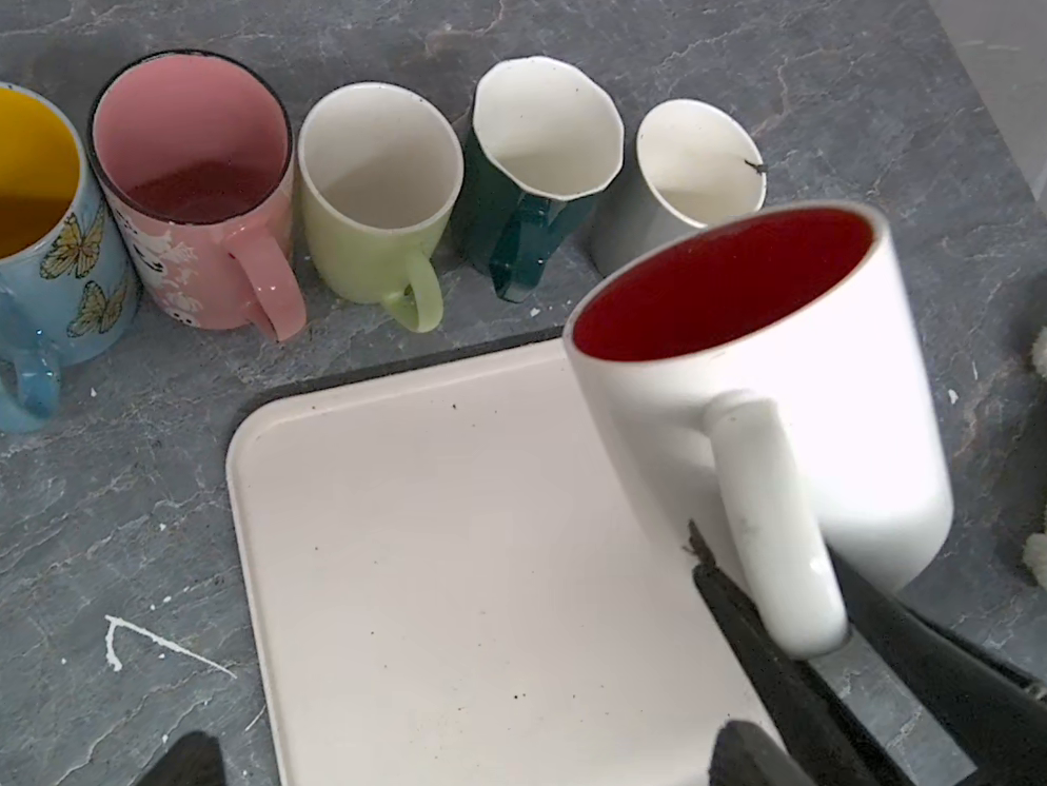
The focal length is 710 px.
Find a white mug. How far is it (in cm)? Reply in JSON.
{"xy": [742, 350], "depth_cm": 13.2}
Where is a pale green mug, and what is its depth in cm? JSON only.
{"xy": [377, 143], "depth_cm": 38.3}
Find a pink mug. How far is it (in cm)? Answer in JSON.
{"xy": [188, 134], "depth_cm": 35.7}
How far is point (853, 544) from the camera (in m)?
0.145
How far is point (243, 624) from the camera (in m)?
0.361
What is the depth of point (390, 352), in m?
0.428
